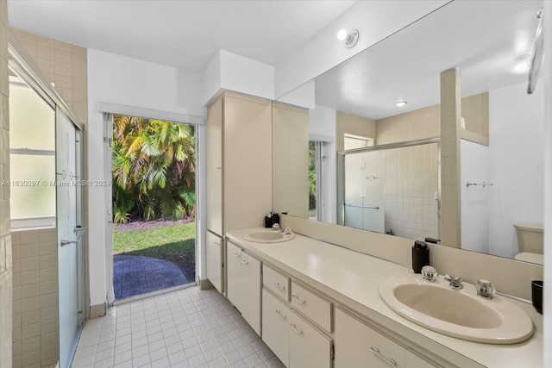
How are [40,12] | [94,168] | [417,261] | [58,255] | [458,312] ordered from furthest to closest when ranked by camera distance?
[94,168] > [40,12] > [58,255] > [417,261] > [458,312]

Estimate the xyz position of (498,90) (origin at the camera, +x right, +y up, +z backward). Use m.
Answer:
(1.03, 0.44, -1.07)

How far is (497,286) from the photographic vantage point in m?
1.04

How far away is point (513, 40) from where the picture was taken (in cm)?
103

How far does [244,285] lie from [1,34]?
189 cm

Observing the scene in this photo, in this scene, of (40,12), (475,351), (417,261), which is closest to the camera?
(475,351)

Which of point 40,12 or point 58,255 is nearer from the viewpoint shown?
point 58,255

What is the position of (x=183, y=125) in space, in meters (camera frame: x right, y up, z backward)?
(-1.28, 0.81, -3.18)

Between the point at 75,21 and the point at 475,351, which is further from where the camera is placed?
the point at 75,21

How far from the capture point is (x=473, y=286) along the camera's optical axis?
1.07 m

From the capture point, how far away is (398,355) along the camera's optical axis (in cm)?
85

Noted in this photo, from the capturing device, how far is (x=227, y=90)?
7.66 feet

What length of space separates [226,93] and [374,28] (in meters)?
1.41

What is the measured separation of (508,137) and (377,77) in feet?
2.93

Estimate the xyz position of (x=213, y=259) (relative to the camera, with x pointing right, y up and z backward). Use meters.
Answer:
(-0.70, -0.85, -2.57)

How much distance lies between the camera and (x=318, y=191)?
211cm

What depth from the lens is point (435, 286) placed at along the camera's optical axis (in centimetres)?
109

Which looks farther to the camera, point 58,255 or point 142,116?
point 142,116

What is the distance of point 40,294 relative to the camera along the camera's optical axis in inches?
72.5

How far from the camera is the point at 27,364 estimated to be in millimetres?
1769

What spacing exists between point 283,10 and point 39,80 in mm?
1626

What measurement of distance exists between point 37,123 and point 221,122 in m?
1.51

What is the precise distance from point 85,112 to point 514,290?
3.34 metres
